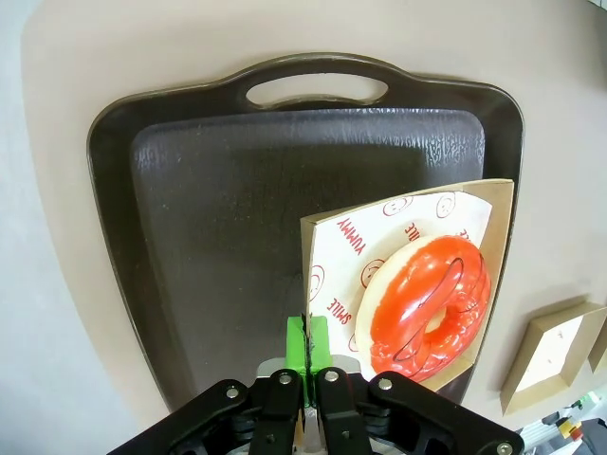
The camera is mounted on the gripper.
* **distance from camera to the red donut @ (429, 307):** 6 inches
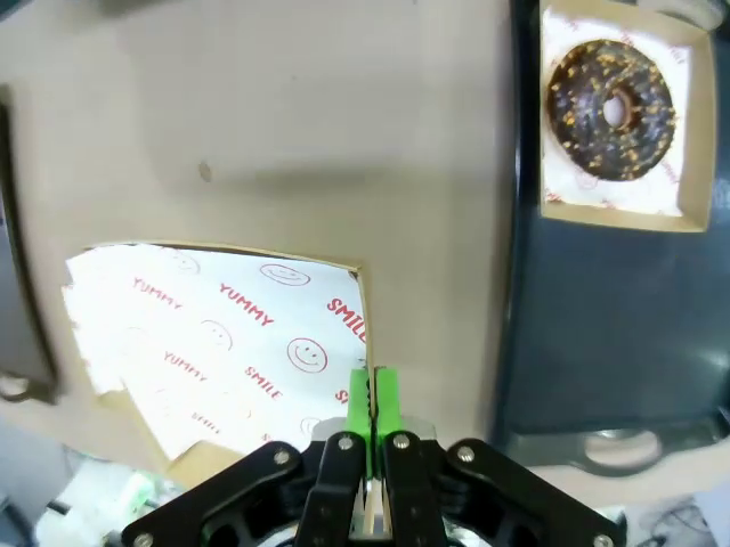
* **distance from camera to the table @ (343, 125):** 11 inches
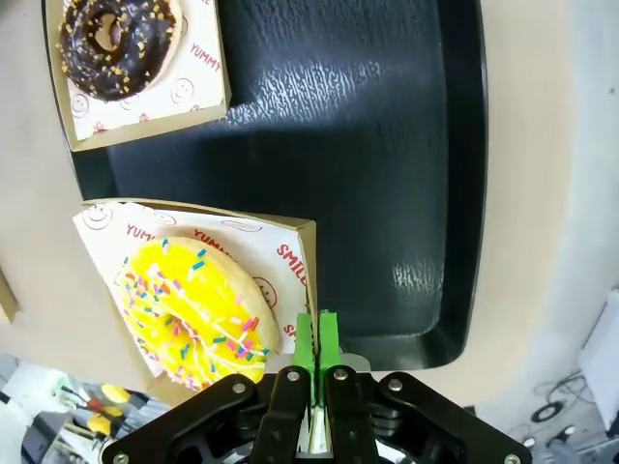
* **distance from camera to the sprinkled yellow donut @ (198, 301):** 6 inches
